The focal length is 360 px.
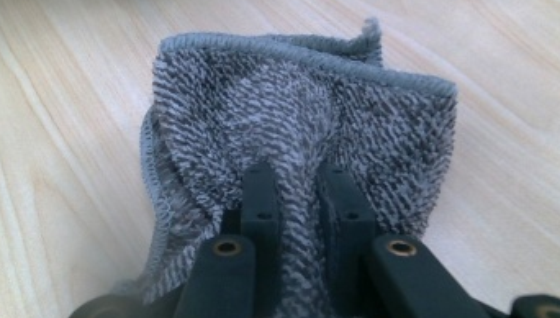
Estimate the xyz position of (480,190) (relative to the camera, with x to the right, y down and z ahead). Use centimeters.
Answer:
(6.9, 1.1, 12.5)

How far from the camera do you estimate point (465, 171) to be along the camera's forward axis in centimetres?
12.9

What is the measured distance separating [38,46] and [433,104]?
0.578 ft

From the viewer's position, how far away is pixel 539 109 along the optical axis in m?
0.139

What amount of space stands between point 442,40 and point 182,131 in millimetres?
122

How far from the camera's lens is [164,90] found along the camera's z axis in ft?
0.299

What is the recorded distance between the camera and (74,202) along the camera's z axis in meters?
0.129

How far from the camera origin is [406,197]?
0.306ft

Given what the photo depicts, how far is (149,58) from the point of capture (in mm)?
159

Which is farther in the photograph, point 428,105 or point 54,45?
point 54,45

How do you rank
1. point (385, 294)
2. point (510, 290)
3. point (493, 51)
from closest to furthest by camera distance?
point (385, 294), point (510, 290), point (493, 51)

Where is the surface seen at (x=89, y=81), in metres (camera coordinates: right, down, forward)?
(-0.085, -0.035, 0.155)

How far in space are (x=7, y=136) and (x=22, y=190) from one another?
2.8 cm

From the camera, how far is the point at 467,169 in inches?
5.08

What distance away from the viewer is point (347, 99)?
0.310 ft

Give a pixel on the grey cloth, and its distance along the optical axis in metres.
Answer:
(302, 122), 0.092 metres

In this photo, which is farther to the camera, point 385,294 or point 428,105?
point 428,105
